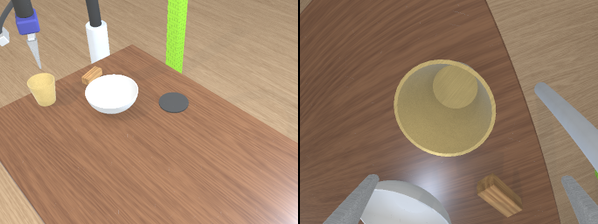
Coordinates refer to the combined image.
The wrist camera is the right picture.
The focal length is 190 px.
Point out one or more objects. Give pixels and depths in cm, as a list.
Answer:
- cup [444, 108]: 22.5 cm
- block [499, 195]: 24.3 cm
- bowl [407, 216]: 32.5 cm

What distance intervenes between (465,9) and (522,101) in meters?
0.125

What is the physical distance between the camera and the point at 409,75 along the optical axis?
143 millimetres

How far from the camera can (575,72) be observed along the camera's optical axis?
39.29 inches

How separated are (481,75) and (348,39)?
179 millimetres

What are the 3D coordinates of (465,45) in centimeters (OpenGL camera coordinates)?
(1.7, 7.3, -20.2)

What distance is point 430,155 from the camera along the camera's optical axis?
26.6 centimetres

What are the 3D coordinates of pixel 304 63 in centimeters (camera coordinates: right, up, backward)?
(-23.3, 7.5, -24.4)

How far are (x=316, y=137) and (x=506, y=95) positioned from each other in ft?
1.073

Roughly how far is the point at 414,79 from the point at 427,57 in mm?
62

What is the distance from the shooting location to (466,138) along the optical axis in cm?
17.4

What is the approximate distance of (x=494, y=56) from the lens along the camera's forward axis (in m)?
0.202

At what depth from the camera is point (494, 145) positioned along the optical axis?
0.803 feet

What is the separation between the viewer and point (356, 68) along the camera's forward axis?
23.3 centimetres

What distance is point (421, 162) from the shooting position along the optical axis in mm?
274
